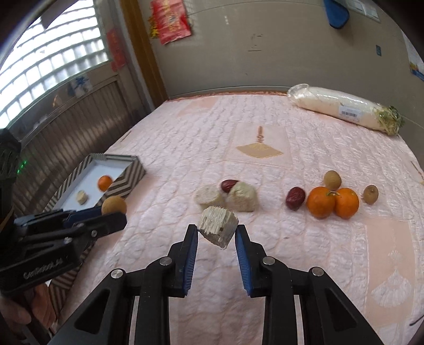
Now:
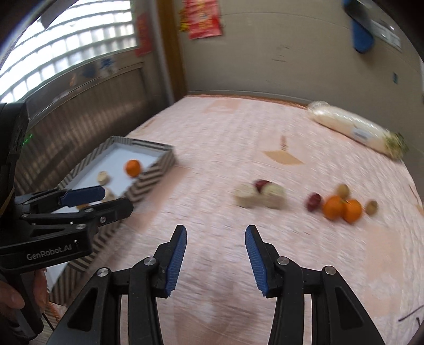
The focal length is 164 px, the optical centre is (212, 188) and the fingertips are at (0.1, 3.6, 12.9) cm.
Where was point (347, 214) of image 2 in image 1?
[338, 207]
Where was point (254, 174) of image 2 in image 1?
[225, 174]
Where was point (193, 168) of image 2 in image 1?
[161, 176]
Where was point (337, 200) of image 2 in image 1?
[322, 193]
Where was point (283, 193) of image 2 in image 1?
[256, 192]
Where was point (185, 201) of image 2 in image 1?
[149, 213]
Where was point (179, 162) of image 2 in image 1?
[148, 171]
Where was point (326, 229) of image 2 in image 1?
[313, 230]
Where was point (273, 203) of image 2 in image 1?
[243, 206]
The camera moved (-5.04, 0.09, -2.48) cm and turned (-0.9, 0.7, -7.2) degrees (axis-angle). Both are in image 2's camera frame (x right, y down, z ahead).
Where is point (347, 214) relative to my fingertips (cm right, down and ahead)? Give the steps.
In image 1: (338, 207)
Lens distortion: too large to triangulate
Depth: about 16.2 cm
Right of the camera: about 18.0 cm
Down from the camera: about 3.4 cm
Offset = (right, down, depth) - fingertips = (18.0, 3.4, 16.2) - (0.1, 3.6, 12.9) = (17.9, -0.2, 3.3) cm
Between the fingers? no
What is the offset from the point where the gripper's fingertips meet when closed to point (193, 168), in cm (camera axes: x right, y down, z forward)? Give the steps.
In image 1: (161, 176)
Lens distortion: too large to triangulate
Depth: about 27.6 cm
Right of the camera = (x - centre x) * depth / focal length = (193 - 212) * 27.6 / 164 = -3.2 cm
Down from the camera = (y - centre y) * depth / focal length = (168 - 188) * 27.6 / 164 = -3.4 cm
Offset = (right, down, depth) - fingertips = (-3.2, -3.4, 27.6) - (0.1, 3.6, 12.9) = (-3.3, -7.0, 14.7) cm
Between the fingers? no
